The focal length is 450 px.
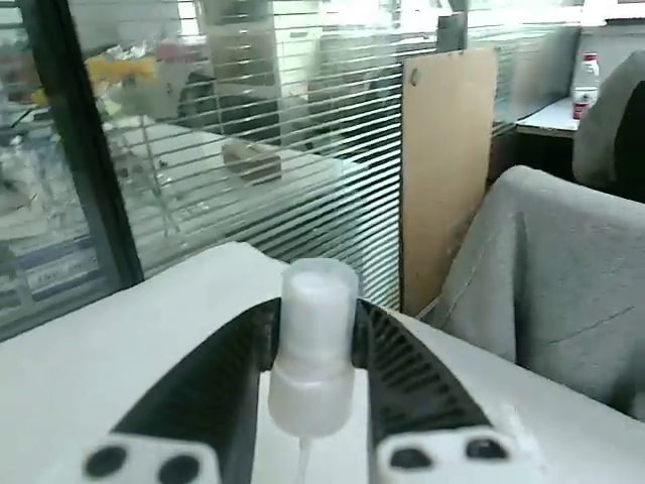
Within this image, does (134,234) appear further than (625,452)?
Yes

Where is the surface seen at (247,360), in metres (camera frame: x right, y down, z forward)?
(-0.020, 0.027, 0.106)

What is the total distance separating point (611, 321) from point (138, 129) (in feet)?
1.999

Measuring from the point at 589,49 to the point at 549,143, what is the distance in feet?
1.942

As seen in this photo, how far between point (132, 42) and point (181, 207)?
9.43 inches

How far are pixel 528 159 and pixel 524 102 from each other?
8.14 inches

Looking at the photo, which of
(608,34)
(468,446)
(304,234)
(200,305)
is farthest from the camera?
(608,34)

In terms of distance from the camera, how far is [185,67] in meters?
0.652

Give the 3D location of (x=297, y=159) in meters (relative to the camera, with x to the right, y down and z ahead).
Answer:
(-0.066, -0.158, 0.869)

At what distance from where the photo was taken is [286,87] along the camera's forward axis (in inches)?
31.45

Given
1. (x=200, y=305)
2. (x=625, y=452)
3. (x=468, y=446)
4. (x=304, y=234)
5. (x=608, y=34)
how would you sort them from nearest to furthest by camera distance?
(x=468, y=446)
(x=625, y=452)
(x=200, y=305)
(x=304, y=234)
(x=608, y=34)

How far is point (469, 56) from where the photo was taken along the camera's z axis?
3.874ft

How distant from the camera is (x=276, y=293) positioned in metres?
0.637

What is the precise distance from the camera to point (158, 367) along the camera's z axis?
0.517m

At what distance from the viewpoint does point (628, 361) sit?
1.405 feet

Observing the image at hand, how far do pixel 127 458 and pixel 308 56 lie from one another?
0.830 meters

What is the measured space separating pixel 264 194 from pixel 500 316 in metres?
0.480

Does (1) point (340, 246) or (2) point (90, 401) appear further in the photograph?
(1) point (340, 246)

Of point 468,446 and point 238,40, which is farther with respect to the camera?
point 238,40

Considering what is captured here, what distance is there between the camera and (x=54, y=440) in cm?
43.3

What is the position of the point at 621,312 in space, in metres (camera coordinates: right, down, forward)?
(0.265, 0.064, 0.419)

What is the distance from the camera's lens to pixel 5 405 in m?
0.474

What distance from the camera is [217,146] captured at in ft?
2.392
